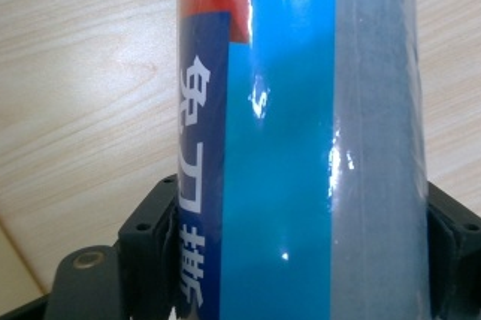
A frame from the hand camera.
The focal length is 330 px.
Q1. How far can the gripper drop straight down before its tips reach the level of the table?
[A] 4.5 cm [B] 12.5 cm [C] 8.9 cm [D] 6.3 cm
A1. [C] 8.9 cm

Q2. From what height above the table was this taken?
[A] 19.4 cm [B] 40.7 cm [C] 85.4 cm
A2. [A] 19.4 cm

